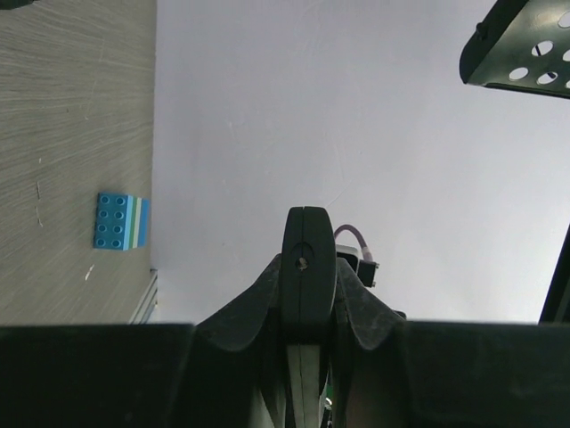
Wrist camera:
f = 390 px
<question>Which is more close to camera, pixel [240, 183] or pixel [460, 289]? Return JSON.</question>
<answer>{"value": "pixel [240, 183]"}</answer>
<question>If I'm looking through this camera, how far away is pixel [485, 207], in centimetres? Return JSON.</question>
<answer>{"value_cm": 82.3}</answer>
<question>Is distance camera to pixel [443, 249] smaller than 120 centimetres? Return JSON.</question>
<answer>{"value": true}</answer>
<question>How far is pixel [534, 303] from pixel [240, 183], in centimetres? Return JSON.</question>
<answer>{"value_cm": 79.0}</answer>
